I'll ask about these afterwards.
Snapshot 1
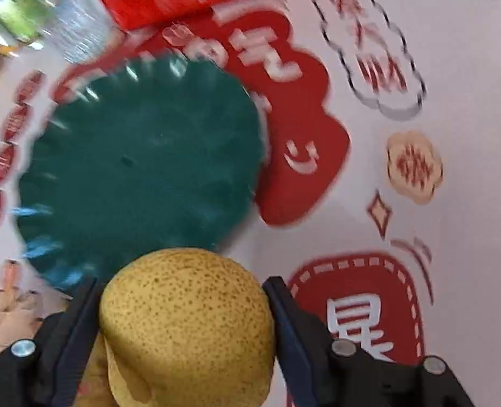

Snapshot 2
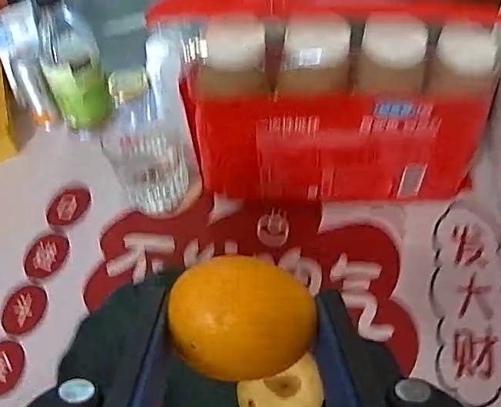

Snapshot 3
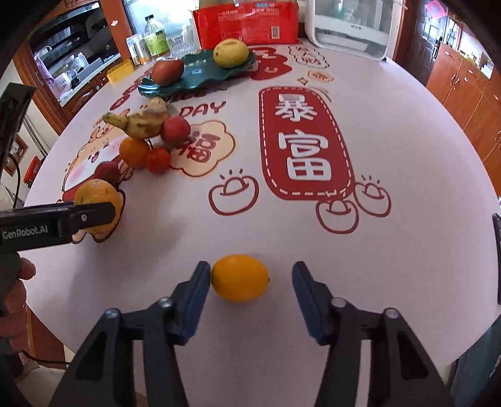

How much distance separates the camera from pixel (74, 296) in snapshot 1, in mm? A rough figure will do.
93
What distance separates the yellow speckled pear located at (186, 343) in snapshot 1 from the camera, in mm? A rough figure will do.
87
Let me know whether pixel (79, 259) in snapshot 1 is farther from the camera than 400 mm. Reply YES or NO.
NO.
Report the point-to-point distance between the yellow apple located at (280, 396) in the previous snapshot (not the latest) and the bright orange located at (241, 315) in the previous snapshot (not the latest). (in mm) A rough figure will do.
248
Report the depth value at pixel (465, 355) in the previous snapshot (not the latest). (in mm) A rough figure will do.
380
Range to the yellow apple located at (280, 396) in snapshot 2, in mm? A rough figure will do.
322
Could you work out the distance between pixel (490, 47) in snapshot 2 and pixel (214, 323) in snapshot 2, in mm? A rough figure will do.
359
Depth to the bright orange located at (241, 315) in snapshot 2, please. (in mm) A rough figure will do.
104
